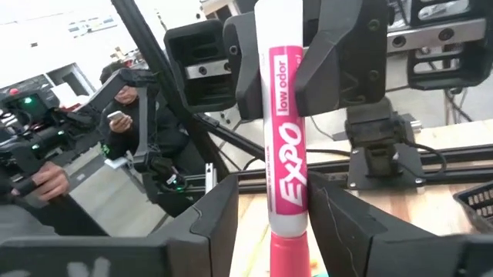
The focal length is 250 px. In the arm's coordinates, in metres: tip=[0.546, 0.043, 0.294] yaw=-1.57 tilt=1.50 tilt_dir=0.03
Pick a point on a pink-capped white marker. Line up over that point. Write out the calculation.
Pink-capped white marker: at (285, 155)
Spot straight below the gripper: (271, 182)
Offset right in the image: about 0.010 m
Offset up in the image: about -0.008 m (as if seen from straight overhead; perspective puts the point's pixel above the landing spot)
Image right, in the arm's axes = (cos(yaw), sin(yaw)) = (cos(-1.57), sin(-1.57)) = (0.001, -1.000)
Image up, in the arm's axes = (-sin(yaw), cos(yaw)) = (1.000, 0.001)
Move = offset right * image right + offset up * image up = 0.010 * (0.001, -1.000) + (-0.008) * (1.000, 0.001) = (-0.008, -0.010) m
Goal = tip + move = (0.546, 0.043) + (-0.008, -0.010) = (0.538, 0.033) m
Length of the move = sqrt((-0.008)^2 + (-0.010)^2) = 0.013 m
Lined up before moving (within 0.02 m)? 0.013 < 0.02, so yes
